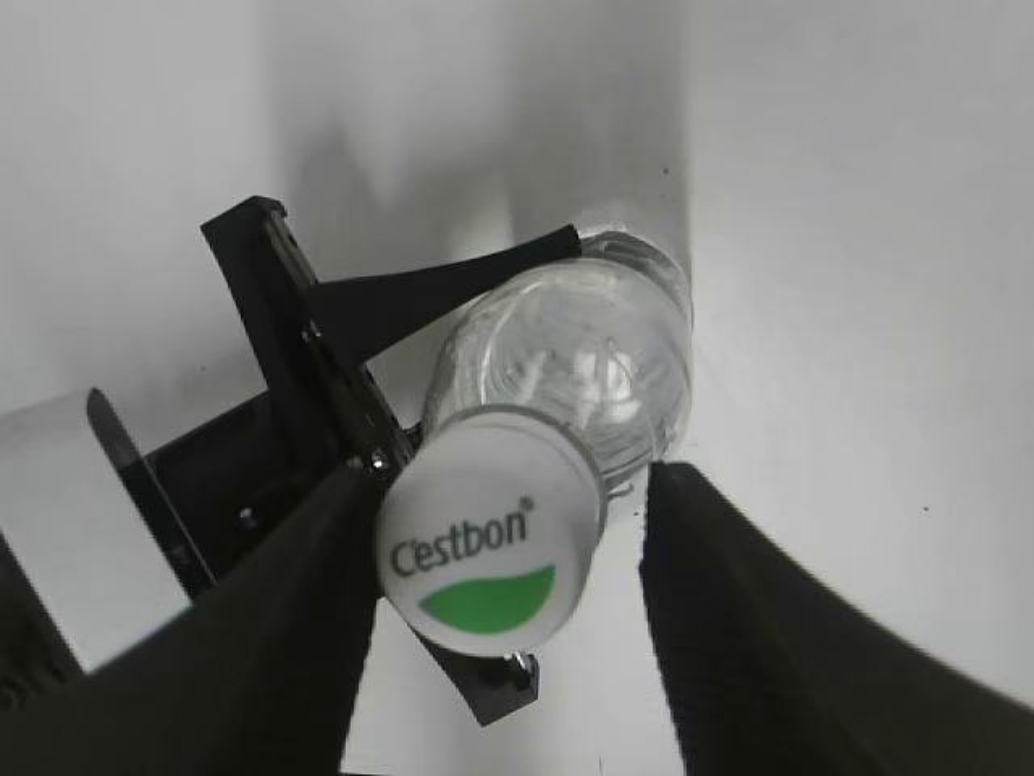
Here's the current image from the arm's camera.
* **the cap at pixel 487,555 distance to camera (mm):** 117
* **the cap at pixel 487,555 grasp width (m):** 0.032
